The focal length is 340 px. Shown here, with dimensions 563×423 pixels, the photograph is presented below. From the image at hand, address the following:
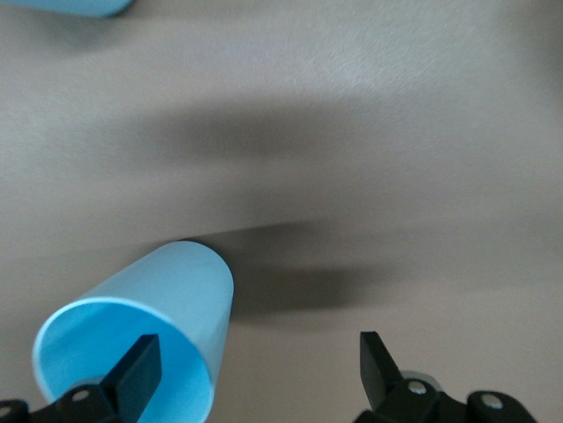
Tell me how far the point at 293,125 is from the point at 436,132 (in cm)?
7.5

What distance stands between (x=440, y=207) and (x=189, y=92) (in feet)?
0.493

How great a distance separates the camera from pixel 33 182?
20.4cm

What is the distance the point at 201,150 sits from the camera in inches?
7.47

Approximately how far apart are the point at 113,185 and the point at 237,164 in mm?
76

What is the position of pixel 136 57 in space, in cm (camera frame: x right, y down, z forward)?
(-7.7, -8.1, 17.7)

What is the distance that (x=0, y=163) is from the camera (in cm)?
20.2

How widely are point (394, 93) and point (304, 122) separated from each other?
0.048 metres

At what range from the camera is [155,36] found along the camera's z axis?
0.569 ft

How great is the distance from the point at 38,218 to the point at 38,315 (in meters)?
0.073

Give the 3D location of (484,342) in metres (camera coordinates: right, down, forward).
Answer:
(0.126, 0.081, 0.212)

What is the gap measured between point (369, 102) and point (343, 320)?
131 millimetres

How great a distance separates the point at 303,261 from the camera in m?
0.206

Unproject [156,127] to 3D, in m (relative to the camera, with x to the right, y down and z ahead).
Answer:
(-0.071, -0.047, 0.188)

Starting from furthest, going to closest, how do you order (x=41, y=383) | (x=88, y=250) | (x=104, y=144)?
(x=88, y=250), (x=104, y=144), (x=41, y=383)

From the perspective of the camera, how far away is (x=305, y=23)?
166 mm

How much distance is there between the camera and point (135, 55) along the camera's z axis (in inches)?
6.97

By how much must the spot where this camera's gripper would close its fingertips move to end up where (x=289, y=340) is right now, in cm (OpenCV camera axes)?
(1.5, 2.4, 6.0)

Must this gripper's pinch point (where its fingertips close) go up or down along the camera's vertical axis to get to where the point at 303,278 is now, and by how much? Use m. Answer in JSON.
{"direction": "up", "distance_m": 0.019}

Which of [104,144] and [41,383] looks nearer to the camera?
[41,383]

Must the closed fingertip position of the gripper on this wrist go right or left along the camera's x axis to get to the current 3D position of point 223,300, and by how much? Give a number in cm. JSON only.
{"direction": "left", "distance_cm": 2.1}

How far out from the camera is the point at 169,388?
6.56 inches

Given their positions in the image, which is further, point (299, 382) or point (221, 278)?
point (299, 382)

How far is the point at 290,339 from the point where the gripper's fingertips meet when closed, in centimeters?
6.6

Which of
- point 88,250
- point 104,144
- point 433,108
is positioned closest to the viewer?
point 433,108

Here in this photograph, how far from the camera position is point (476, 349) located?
214 millimetres

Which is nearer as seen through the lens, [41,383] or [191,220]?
[41,383]
